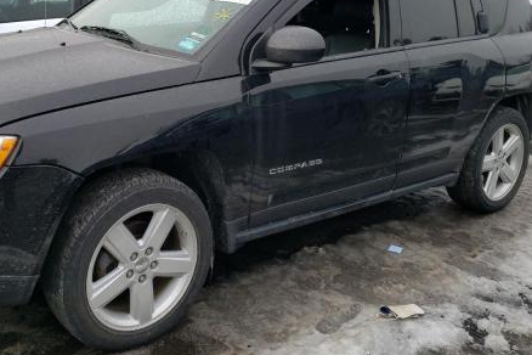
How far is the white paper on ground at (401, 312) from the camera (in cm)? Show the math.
Edges: (379, 313), (424, 310)
Physical size ≈ 22.6 cm
Apparent size = √((424 − 379)² + (313 − 310)²) = 45 px
Focal length ≈ 610 px
Depth = focal length × physical size / apparent size = 610 × 22.6 / 45 = 306.4 cm
